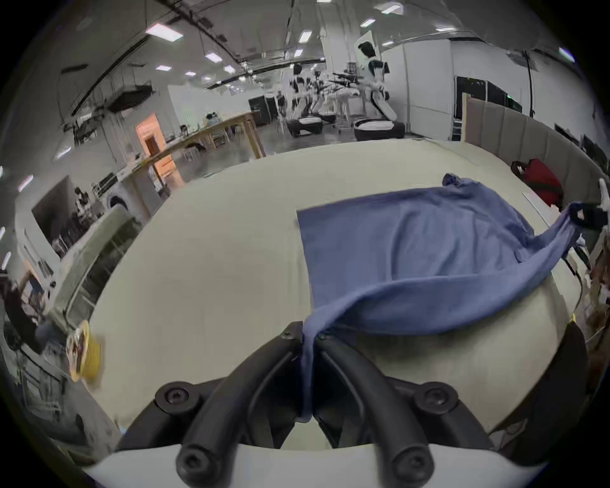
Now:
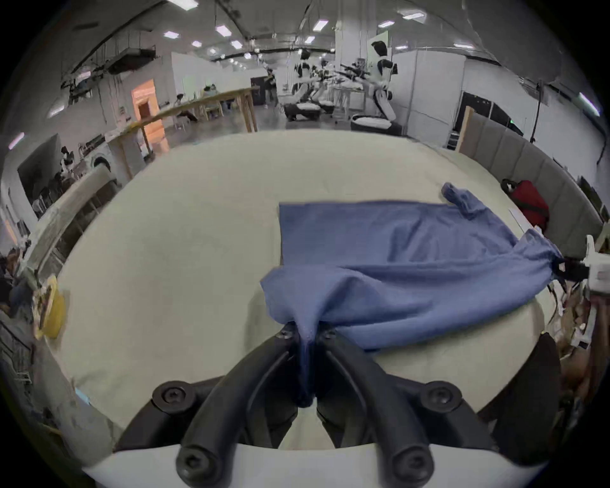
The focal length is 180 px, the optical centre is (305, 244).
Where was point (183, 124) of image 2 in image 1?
[192, 154]
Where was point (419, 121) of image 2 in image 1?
[420, 116]
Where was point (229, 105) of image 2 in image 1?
[233, 131]
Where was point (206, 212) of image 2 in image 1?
[227, 249]
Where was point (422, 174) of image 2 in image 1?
[432, 177]
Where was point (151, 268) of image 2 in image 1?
[181, 309]
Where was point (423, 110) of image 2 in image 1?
[422, 103]
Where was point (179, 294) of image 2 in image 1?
[212, 333]
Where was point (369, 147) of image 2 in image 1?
[375, 157]
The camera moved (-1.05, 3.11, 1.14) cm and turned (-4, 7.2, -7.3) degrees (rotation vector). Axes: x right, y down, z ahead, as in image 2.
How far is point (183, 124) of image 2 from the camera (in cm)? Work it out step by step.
Same point in image 1: (192, 154)
Lens distortion: too large to triangulate
Depth ≈ 409.8 cm
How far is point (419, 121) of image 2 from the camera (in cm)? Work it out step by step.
Same point in image 1: (420, 116)
Lens distortion: too large to triangulate
Depth ≈ 216.1 cm
